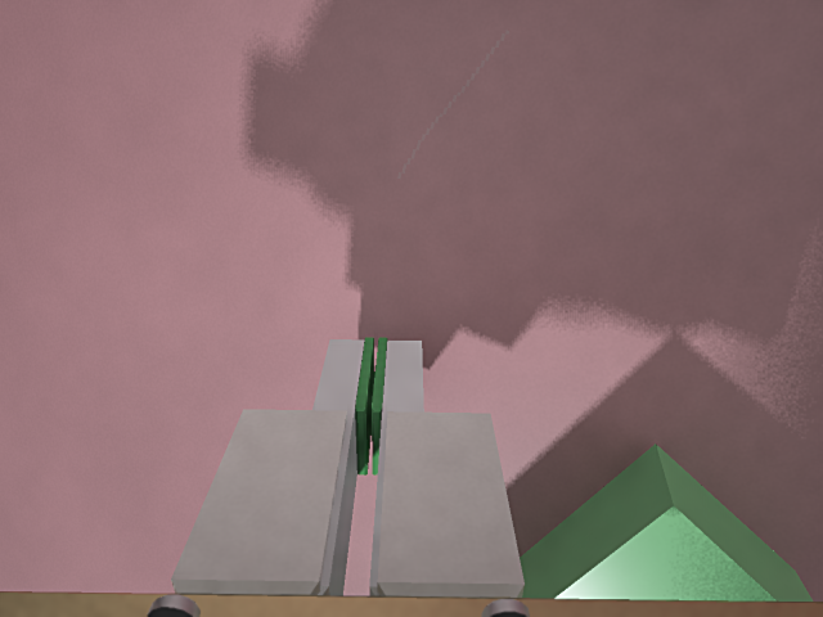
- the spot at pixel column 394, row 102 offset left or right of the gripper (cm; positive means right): 0.4
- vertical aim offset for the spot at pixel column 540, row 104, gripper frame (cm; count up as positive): 5.1
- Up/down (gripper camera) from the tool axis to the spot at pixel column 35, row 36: up
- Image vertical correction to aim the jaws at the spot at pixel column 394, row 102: up
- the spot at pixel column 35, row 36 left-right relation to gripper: left
